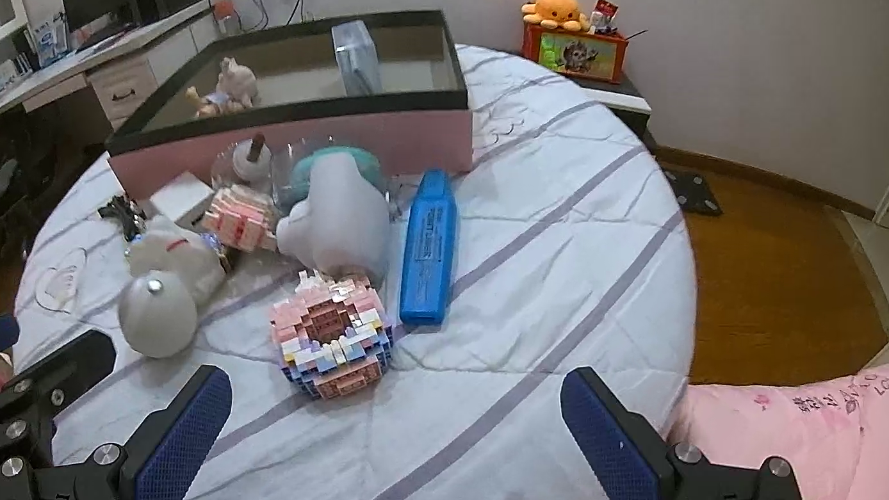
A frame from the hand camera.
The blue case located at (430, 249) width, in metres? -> 0.025 metres
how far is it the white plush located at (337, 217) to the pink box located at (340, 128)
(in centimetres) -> 8.4 centimetres
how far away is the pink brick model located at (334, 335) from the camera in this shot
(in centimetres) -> 16.4 centimetres
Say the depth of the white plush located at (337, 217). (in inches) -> 7.1 inches
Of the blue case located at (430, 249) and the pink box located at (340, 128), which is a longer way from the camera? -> the pink box
